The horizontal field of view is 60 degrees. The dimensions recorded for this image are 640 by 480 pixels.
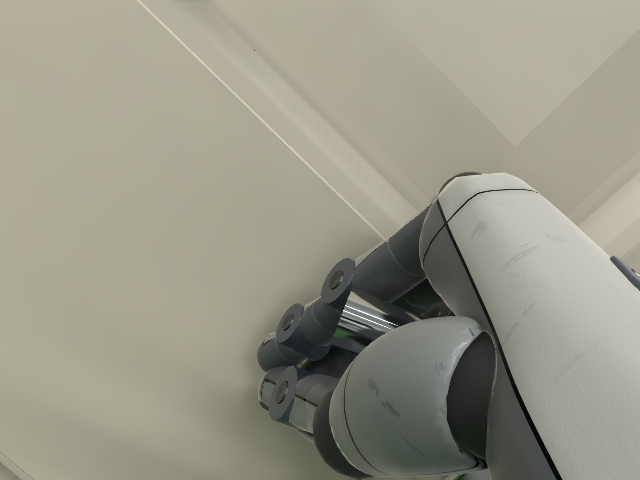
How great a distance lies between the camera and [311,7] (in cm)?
19.3

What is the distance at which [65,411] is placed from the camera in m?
0.229

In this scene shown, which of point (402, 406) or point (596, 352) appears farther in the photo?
point (402, 406)

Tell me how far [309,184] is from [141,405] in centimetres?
11.3

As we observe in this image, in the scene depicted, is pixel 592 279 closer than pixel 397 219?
Yes

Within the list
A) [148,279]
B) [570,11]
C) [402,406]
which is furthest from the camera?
[148,279]

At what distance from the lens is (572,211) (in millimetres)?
206

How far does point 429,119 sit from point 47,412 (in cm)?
19.1

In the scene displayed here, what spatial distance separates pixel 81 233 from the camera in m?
0.211

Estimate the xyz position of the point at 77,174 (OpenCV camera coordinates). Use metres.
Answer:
(-0.089, -0.024, 0.206)

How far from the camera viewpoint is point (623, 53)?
186 mm

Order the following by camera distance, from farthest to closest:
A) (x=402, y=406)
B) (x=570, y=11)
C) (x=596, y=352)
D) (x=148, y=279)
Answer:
(x=148, y=279) → (x=570, y=11) → (x=402, y=406) → (x=596, y=352)

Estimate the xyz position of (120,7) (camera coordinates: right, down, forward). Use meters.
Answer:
(-0.068, -0.079, 0.191)

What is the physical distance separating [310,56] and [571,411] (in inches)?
6.19

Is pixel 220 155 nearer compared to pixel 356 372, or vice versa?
pixel 356 372

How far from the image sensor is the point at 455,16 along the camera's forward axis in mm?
187

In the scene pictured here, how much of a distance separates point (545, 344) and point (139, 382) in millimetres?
180

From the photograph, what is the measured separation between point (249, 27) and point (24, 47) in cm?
7.9

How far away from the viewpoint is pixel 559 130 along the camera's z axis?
7.65 inches

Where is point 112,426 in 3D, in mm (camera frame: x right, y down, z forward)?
(-85, 76, 229)

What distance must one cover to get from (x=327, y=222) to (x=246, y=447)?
3.89 inches

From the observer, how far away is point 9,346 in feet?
0.736

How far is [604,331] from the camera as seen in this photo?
3.18 inches
